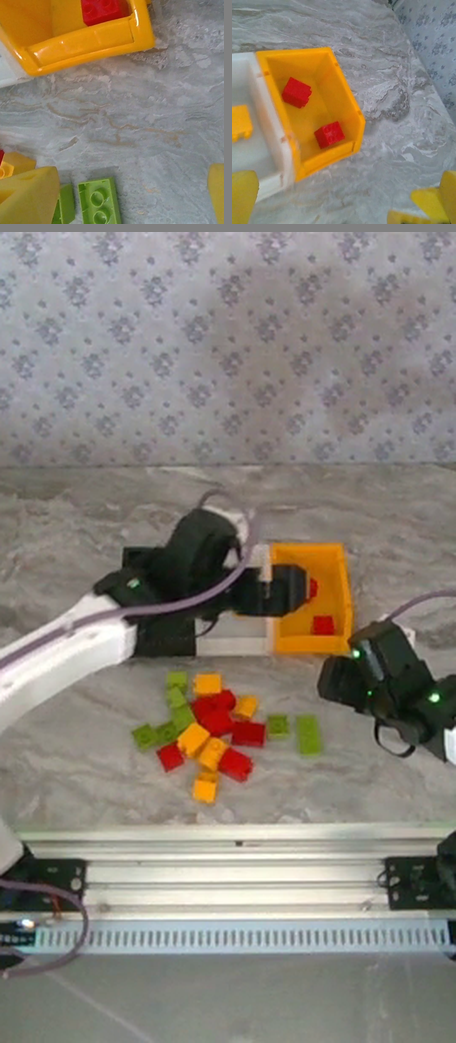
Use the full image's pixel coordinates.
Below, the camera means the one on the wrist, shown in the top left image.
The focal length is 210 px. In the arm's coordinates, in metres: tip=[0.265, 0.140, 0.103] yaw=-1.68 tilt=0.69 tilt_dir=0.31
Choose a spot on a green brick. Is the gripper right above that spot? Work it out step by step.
Green brick: pixel (100, 201)
Spot straight below the gripper: (166, 154)
Error right in the image ~ -0.058 m
Error up in the image ~ -0.040 m
Image right, in the arm's axes = (cos(yaw), sin(yaw)) = (cos(-1.68), sin(-1.68)) = (-0.109, -0.994)
Image up, in the arm's axes = (-sin(yaw), cos(yaw)) = (0.994, -0.109)
Move = error right * image right + error up * image up = -0.058 * (-0.109, -0.994) + (-0.040) * (0.994, -0.109) = (-0.033, 0.062) m
Target = tip + move = (0.265, 0.140) + (-0.033, 0.062) = (0.232, 0.202) m
Distance to move = sqrt((-0.033)**2 + 0.062**2) = 0.070 m
Lined up (within 0.02 m)? 0.070 >= 0.02, so no
